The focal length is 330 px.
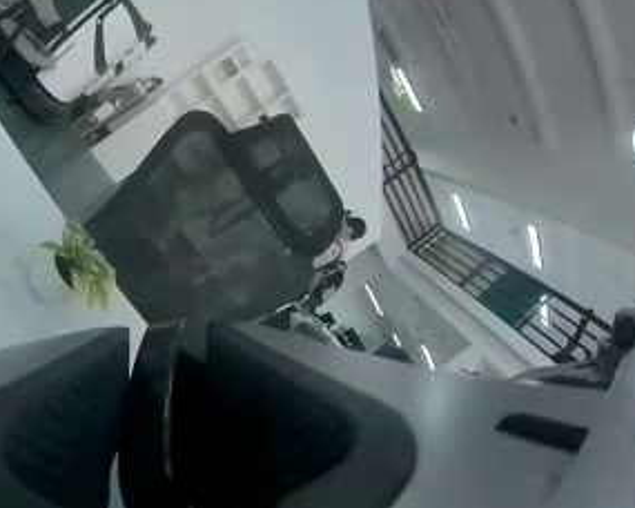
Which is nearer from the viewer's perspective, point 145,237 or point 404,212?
point 145,237

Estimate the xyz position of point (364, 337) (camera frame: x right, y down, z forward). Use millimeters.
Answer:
(806, 1393, 6189)

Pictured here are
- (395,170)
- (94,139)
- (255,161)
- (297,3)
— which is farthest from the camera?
(395,170)

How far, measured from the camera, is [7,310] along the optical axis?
0.692 feet

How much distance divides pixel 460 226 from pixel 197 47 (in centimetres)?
539.6

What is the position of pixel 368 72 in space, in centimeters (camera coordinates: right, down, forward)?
(67.7, -190.3, 353.4)

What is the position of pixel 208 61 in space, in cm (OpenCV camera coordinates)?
(-94.1, -184.9, 280.0)

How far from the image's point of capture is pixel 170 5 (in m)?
2.452

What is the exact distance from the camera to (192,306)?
76.4cm

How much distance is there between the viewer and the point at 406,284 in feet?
19.565

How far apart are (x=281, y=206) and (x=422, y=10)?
6.291 meters

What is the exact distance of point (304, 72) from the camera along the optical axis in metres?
3.231

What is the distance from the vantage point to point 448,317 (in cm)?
513.1

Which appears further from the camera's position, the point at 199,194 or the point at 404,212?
the point at 404,212

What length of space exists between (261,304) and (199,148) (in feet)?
1.354

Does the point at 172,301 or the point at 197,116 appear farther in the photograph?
the point at 172,301

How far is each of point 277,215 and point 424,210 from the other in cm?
581.2

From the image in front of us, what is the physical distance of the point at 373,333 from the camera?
6.197 m

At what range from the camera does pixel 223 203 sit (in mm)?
714

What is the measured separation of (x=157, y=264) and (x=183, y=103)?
2.721 metres

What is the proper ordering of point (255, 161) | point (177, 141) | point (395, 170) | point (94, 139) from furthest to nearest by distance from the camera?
point (395, 170)
point (94, 139)
point (255, 161)
point (177, 141)

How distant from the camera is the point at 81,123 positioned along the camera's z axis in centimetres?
222.9

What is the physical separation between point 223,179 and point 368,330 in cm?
575.0
